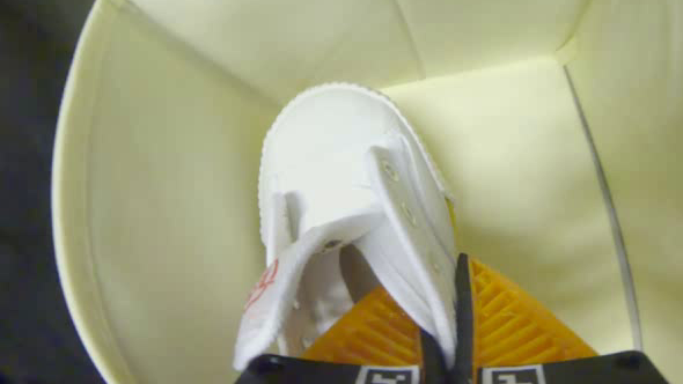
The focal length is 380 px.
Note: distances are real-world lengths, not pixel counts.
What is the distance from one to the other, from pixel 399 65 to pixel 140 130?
0.15 meters

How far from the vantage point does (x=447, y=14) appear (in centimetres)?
15.3

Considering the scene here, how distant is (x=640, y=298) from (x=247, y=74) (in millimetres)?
283

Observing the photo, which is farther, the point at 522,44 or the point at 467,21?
the point at 522,44

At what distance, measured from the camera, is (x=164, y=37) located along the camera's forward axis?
0.508ft

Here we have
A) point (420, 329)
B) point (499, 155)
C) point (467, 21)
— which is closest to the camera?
point (420, 329)

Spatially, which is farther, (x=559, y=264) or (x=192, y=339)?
(x=559, y=264)

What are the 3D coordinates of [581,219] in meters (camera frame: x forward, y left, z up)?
(0.195, -0.140, -0.025)

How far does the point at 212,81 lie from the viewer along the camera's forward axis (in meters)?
0.20

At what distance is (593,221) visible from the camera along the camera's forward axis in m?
0.19

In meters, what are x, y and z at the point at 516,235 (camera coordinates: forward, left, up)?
(0.209, -0.102, -0.033)

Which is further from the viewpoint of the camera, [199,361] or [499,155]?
[499,155]

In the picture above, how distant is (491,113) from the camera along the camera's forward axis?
21.7 cm

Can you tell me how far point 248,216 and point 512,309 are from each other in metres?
0.15

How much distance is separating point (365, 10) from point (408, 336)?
146 mm

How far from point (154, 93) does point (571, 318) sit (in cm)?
26.7

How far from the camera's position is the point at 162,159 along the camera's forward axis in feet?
0.53

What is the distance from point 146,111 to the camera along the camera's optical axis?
152 millimetres

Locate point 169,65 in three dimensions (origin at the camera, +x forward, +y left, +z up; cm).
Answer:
(16.3, 8.8, 6.3)

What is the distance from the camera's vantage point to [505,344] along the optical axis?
0.09 metres

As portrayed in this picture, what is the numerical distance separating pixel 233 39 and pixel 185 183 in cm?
8.1

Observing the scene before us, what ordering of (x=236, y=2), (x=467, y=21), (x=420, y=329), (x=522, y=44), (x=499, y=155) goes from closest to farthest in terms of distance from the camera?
(x=420, y=329) < (x=236, y=2) < (x=467, y=21) < (x=522, y=44) < (x=499, y=155)

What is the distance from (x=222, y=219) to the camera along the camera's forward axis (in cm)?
19.5
